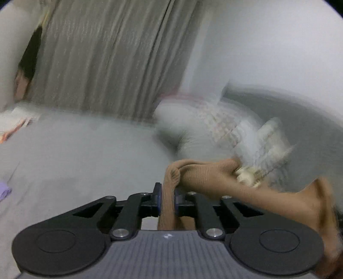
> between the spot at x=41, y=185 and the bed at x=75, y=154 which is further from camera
The bed at x=75, y=154.
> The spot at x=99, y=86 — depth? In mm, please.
1997 mm.
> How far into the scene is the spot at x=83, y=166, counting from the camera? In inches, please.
21.0 in.
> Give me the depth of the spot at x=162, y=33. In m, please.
1.863 m.
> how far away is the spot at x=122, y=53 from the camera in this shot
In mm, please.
1865 mm.
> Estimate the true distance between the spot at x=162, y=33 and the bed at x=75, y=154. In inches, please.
83.6 in.
